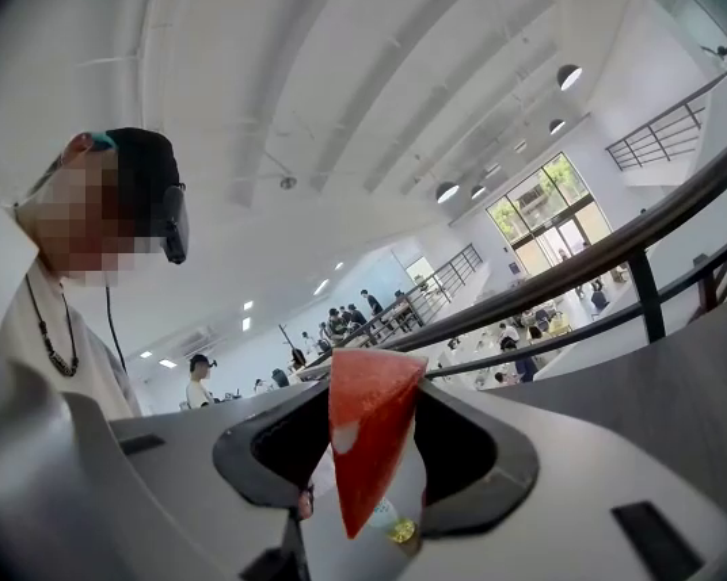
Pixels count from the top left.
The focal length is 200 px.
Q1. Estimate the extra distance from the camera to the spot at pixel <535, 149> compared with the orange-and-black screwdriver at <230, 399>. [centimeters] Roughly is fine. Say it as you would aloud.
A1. not in view

